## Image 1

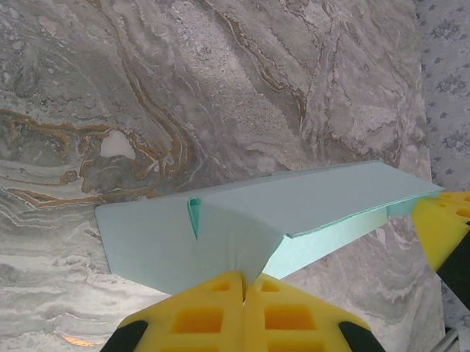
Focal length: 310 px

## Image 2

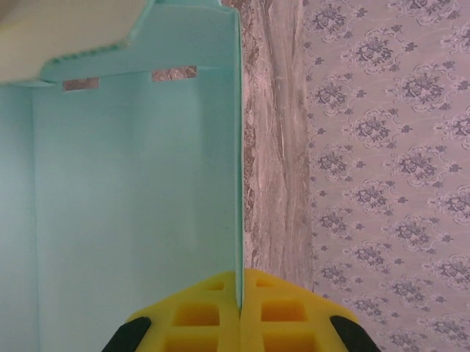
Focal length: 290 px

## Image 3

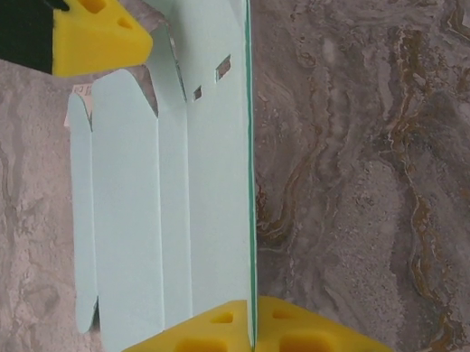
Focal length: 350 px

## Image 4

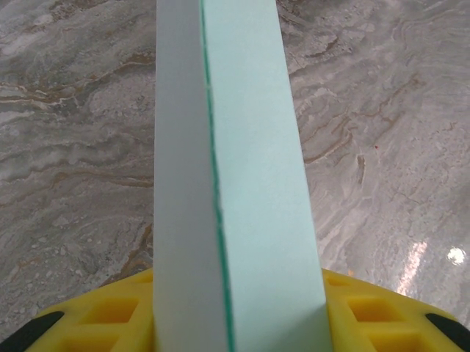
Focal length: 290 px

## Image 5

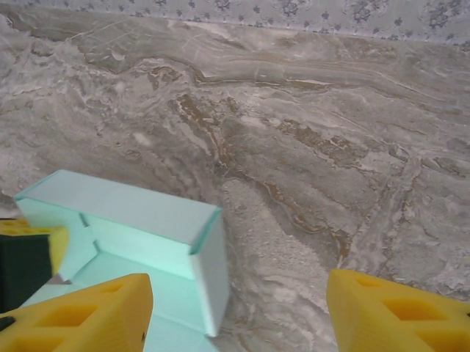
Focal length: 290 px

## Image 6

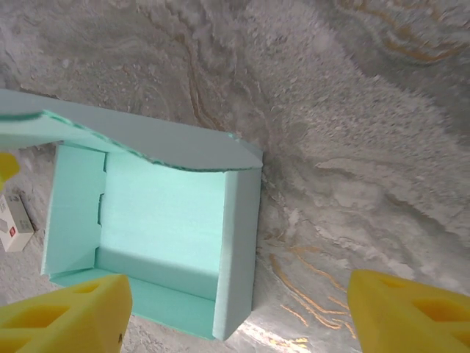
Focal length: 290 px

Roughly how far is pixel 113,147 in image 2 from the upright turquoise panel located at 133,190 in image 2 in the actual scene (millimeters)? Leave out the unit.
23
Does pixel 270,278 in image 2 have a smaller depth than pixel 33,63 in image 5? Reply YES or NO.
YES.
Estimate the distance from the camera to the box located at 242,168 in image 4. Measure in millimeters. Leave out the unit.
70
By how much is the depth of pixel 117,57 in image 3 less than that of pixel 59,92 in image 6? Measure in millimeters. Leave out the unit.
146
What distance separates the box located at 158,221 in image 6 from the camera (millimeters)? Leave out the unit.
215
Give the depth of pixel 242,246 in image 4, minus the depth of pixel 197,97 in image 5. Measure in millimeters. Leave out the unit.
-366
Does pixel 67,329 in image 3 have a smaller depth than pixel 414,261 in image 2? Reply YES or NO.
YES.
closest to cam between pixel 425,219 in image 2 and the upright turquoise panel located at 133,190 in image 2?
upright turquoise panel located at 133,190 in image 2
